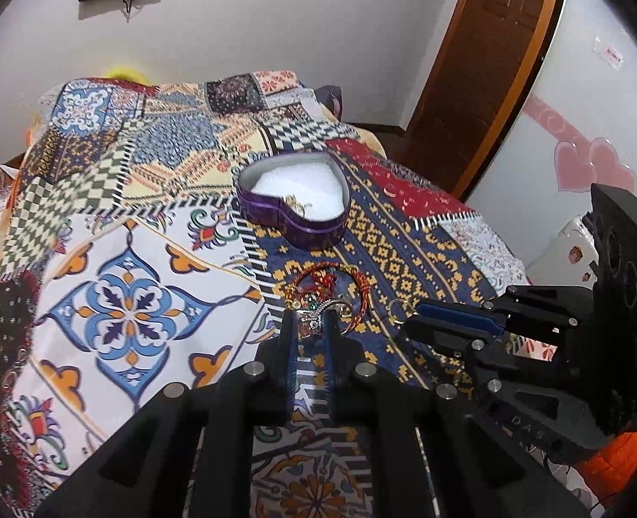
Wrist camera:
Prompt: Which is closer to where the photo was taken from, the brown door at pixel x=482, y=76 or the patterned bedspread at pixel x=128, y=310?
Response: patterned bedspread

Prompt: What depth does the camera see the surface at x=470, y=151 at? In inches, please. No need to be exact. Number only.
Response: 59

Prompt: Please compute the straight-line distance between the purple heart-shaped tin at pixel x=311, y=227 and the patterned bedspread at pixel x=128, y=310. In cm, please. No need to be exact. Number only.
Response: 14

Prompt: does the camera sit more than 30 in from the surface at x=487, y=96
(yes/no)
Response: yes

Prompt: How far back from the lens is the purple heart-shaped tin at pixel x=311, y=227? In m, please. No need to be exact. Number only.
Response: 0.20

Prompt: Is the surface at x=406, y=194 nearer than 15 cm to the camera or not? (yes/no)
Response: no

